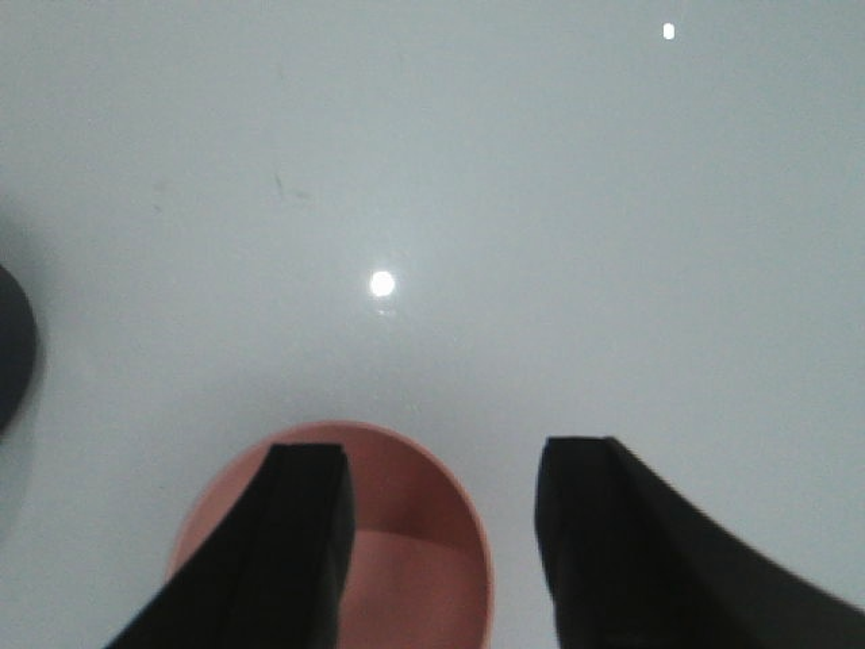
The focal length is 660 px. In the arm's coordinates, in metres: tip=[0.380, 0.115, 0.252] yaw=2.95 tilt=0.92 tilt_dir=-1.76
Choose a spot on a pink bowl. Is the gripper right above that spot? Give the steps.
Pink bowl: at (407, 542)
Going straight down, the gripper lands at: (449, 630)
Gap right in the picture ≈ -0.018 m
Gap up in the picture ≈ 0.039 m
Picture right, in the arm's axes = (cos(yaw), sin(yaw)) = (cos(2.95), sin(2.95)) = (-0.982, 0.190)
Picture up, in the arm's axes = (-sin(yaw), cos(yaw)) = (-0.190, -0.982)
Move = gap right × picture right + gap up × picture up = -0.018 × (-0.982, 0.190) + 0.039 × (-0.190, -0.982) = (0.010, -0.042) m
Goal = tip + move = (0.380, 0.115) + (0.010, -0.042) = (0.390, 0.073) m
Length of the move = √(0.010² + (-0.042)²) = 0.043 m
Lined up (within 0.02 m)? 0.043 ≥ 0.02, so no
